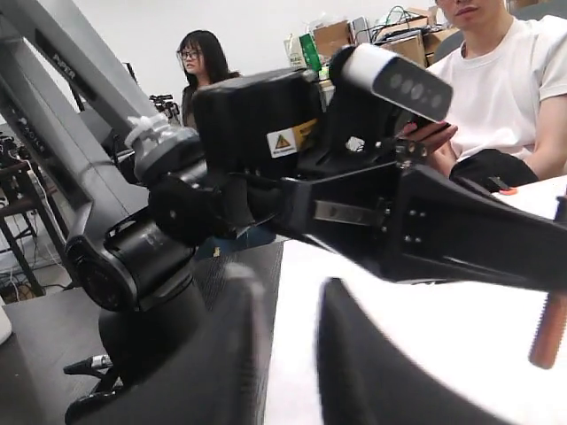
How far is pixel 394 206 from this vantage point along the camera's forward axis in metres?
0.19

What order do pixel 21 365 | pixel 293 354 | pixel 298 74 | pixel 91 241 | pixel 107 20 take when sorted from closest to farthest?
pixel 298 74, pixel 91 241, pixel 293 354, pixel 21 365, pixel 107 20

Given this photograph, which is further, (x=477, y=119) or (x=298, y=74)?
(x=477, y=119)

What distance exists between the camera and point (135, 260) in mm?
355

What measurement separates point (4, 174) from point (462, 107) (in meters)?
2.45

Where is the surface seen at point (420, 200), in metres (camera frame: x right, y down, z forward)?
(0.056, 0.003, 0.183)

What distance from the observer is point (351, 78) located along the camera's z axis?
22.9 cm

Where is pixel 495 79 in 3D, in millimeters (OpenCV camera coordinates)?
(471, -259, 992)

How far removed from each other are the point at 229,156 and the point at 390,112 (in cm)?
9.9

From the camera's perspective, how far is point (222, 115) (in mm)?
259

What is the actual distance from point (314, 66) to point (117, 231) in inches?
104.11

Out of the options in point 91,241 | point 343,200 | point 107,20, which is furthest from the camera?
point 107,20

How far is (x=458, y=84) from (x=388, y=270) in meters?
1.01

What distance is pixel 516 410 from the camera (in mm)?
64

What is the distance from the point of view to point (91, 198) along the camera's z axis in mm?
369

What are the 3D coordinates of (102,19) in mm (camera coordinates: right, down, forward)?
(-1539, -1432, 3612)

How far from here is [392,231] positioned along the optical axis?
0.19 meters

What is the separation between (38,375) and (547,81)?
3.358 ft

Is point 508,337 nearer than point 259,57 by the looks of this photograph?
Yes

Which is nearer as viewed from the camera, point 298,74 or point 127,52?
point 298,74

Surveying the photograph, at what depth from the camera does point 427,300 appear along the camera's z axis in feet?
1.40

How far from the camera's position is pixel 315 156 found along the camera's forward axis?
248mm

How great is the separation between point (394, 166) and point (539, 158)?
889mm
